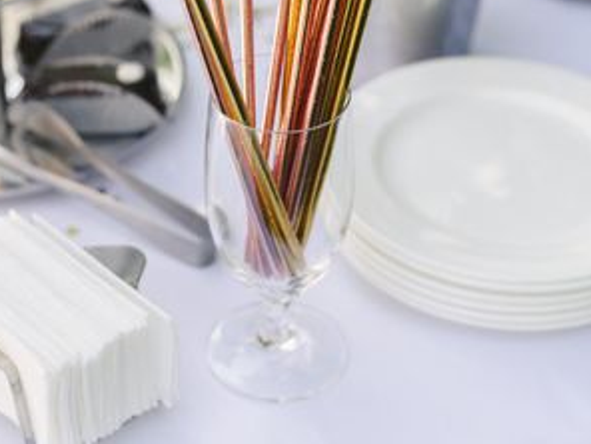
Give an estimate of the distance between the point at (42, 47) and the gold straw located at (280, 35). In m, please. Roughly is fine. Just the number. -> 0.3
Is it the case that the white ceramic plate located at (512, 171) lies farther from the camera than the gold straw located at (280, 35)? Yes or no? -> yes
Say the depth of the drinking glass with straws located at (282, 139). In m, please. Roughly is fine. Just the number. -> 1.2
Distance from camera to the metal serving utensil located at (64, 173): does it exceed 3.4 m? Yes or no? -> no
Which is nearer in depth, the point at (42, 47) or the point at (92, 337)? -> point at (92, 337)
